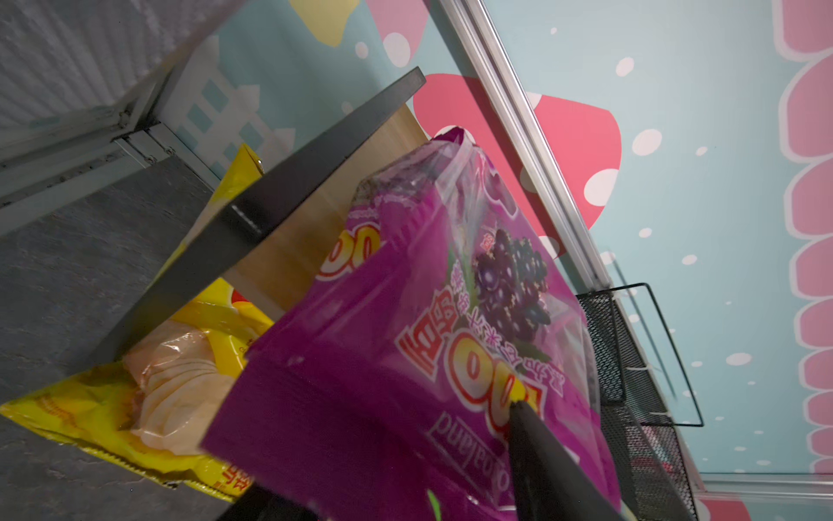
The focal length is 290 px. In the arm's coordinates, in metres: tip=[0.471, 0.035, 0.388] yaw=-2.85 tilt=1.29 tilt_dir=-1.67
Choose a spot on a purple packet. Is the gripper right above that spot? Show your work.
Purple packet: at (435, 328)
Where the gripper would land: (194, 451)
Error right in the image ~ -0.021 m, ignoring height (the point only appears right of the landing spot because of the viewpoint)
Error up in the image ~ 0.017 m
Image right, in the arm's axes = (cos(yaw), sin(yaw)) = (cos(-2.85), sin(-2.85)) = (-0.958, -0.287)
Image up, in the arm's axes = (-sin(yaw), cos(yaw)) = (0.287, -0.958)
Move = error right * image right + error up * image up = -0.021 * (-0.958, -0.287) + 0.017 * (0.287, -0.958) = (0.025, -0.010) m
New position = tip + move = (0.471, 0.035) + (0.025, -0.010) = (0.496, 0.025) m
Distance to move = sqrt(0.025**2 + (-0.010)**2) = 0.027 m
Lined up (within 0.02 m)? 0.027 >= 0.02, so no
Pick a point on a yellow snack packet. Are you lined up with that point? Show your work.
Yellow snack packet: at (79, 413)
Where the gripper would land: (194, 451)
Error right in the image ~ -0.059 m
Error up in the image ~ 0.012 m
Image right, in the arm's axes = (cos(yaw), sin(yaw)) = (cos(-2.85), sin(-2.85)) = (-0.958, -0.287)
Image up, in the arm's axes = (-sin(yaw), cos(yaw)) = (0.287, -0.958)
Move = error right * image right + error up * image up = -0.059 * (-0.958, -0.287) + 0.012 * (0.287, -0.958) = (0.060, 0.005) m
New position = tip + move = (0.471, 0.035) + (0.060, 0.005) = (0.531, 0.040) m
Distance to move = sqrt(0.060**2 + 0.005**2) = 0.060 m
Lined up (within 0.02 m)? 0.060 >= 0.02, so no
